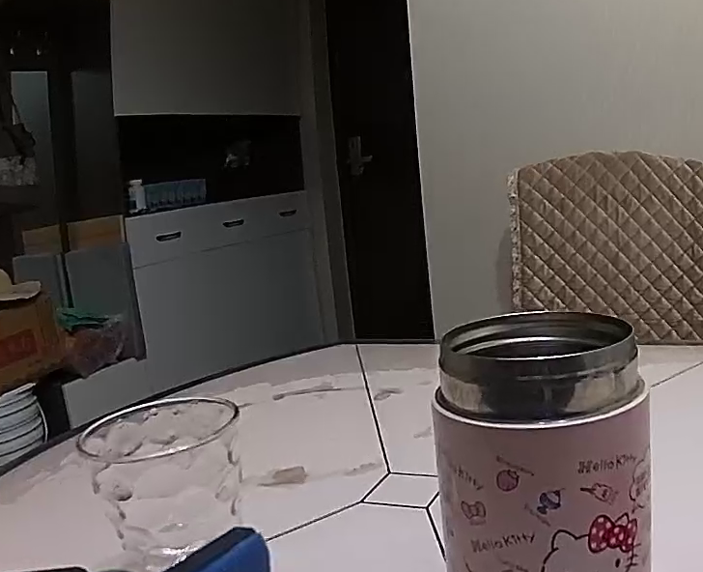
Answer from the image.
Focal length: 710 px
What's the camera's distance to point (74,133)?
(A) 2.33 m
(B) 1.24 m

(A)

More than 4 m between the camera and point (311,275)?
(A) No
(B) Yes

(A)

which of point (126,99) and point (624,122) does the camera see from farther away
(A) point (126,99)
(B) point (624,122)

(A)

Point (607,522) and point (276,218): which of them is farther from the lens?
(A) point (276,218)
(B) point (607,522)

(A)

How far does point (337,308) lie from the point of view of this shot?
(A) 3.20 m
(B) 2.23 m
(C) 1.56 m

(A)

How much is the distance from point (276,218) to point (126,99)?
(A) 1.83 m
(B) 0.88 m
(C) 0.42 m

(B)

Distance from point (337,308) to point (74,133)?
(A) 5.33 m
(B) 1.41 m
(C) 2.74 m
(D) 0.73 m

(B)

